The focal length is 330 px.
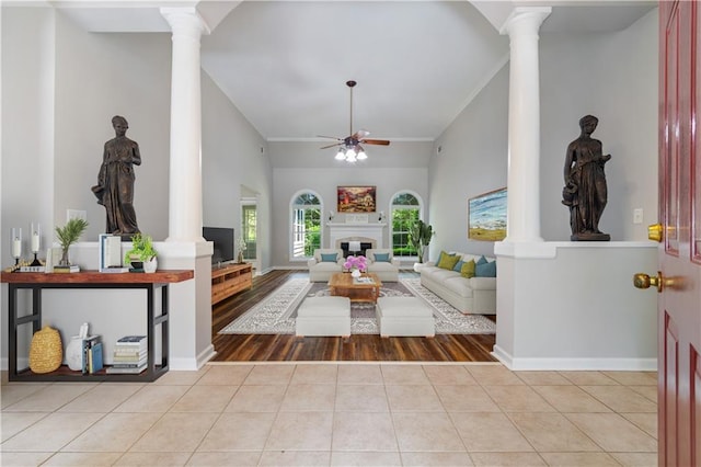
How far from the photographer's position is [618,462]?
5.49 ft

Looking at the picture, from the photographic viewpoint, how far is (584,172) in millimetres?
2781

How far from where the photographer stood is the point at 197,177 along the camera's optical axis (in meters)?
2.95

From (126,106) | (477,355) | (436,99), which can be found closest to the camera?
(477,355)

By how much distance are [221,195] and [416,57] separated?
400 centimetres

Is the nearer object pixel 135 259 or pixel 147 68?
pixel 135 259

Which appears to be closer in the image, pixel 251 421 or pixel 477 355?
pixel 251 421

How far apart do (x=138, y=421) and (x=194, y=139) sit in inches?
85.5

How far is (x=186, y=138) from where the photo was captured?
2865mm

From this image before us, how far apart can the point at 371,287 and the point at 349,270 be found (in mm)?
1125

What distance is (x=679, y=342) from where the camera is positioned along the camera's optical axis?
2.90ft

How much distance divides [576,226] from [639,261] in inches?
21.3

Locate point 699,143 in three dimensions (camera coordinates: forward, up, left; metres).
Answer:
(0.76, 0.21, -0.80)

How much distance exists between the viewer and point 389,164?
9984 millimetres

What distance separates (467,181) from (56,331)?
21.3ft

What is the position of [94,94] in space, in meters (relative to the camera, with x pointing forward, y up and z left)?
(3.19, 1.35, 2.48)

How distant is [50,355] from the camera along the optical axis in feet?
8.38

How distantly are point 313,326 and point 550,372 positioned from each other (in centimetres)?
223

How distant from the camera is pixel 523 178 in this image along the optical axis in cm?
284

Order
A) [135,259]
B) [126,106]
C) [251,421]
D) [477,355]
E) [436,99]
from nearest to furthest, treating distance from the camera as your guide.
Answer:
[251,421], [135,259], [477,355], [126,106], [436,99]

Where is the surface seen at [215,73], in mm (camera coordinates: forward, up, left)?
(5324, 2584, 2193)

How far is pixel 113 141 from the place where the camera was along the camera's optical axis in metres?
2.76

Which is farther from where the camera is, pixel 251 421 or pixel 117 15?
pixel 117 15
